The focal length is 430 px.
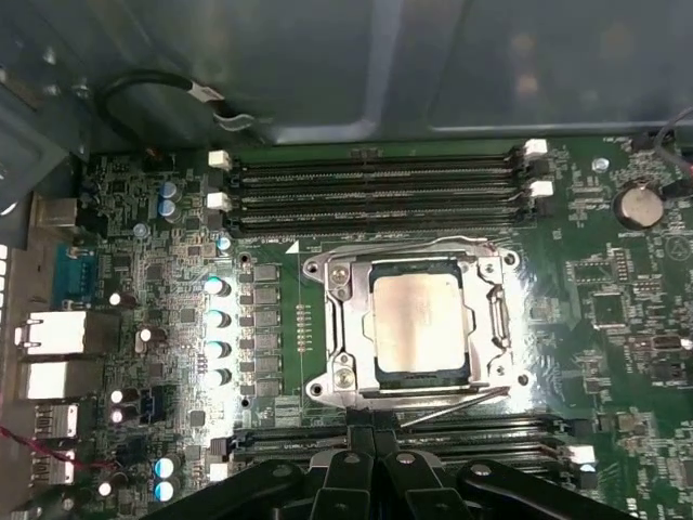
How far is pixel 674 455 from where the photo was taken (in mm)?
192

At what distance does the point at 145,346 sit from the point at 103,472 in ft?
0.181

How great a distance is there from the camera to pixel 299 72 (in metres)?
0.168

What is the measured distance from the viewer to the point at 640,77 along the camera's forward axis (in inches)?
6.91

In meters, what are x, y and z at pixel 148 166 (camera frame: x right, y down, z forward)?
(-0.099, -0.050, 0.214)

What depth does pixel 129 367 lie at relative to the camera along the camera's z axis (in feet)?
0.645

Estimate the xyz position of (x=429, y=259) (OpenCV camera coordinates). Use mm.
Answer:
(39, -3, 201)

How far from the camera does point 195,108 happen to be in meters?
0.185

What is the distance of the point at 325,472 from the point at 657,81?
202 mm

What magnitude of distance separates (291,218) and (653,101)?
176 mm

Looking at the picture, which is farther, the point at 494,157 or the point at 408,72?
the point at 494,157

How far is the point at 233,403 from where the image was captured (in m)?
0.194

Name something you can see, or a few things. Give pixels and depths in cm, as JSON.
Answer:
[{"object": "green motherboard", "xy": [607, 291], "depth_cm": 20.5}, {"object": "cpu", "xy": [420, 325], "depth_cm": 19.3}]

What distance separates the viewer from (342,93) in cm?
18.3

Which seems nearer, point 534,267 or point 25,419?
point 25,419

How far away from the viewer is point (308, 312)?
0.202m

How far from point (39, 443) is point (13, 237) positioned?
85 mm

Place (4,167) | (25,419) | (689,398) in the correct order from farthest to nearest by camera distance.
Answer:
(689,398) → (25,419) → (4,167)
